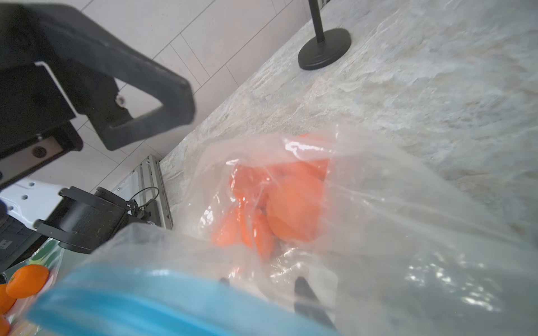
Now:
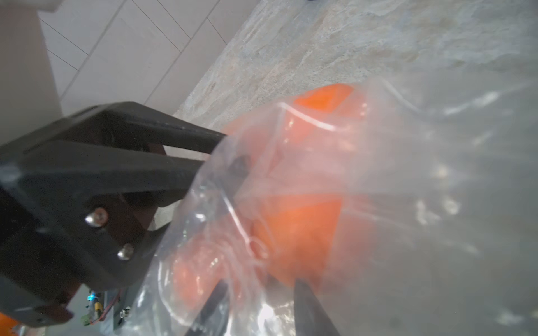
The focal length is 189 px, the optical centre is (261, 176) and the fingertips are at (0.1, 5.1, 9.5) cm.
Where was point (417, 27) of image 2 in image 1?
[365, 103]
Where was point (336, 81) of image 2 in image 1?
[317, 127]
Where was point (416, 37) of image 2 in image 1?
[364, 109]
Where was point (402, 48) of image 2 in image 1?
[356, 114]
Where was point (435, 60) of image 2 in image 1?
[372, 124]
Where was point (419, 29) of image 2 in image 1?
[366, 104]
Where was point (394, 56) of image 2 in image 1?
[352, 118]
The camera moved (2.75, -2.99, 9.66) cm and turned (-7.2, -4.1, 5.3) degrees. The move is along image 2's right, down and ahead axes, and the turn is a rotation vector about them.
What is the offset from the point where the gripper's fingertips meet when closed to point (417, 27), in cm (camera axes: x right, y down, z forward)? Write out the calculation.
Same point in image 1: (365, 103)
Lens distortion: small
Without the rotation = (365, 103) rotated by (7.2, 4.1, -5.3) degrees = (382, 59)
Parallax in x = 382 - 417 = -35 px
Pixels from centre = 382 - 261 = 121 px
Depth = (focal length * move right - pixels from centre * move ahead) / parallax = (189 * 2.75 - 121 * 9.66) / (-35) = (519.75 - 1168.86) / (-35) = -649.11 / (-35) = 18.5 cm
Right of the camera: about 15.3 cm
Down from the camera: about -13.7 cm
Offset = (right, down, depth) - fingertips = (15.3, -13.7, 18.5) - (0.1, 5.1, 9.5) = (15.2, -18.8, 9.0) cm
Would closing now pinch that exact spot? no
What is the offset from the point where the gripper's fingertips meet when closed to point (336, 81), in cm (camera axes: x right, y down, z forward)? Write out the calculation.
Same point in image 1: (317, 127)
Lens distortion: small, but non-square pixels can throw off triangulation
Depth by eye: about 21.9 cm
Right of the camera: about 8.7 cm
Down from the camera: about -10.3 cm
Offset = (right, down, depth) - fingertips = (8.7, -10.3, 21.9) - (0.1, 5.1, 9.5) = (8.6, -15.4, 12.4) cm
Would closing now pinch that exact spot? no
